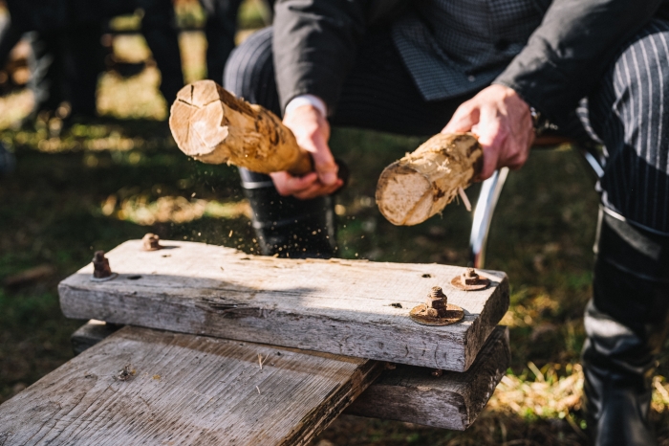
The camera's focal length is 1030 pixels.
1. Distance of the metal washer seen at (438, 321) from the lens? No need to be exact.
Approx. 1.1 m
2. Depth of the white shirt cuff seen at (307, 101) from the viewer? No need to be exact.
Approx. 1.4 m
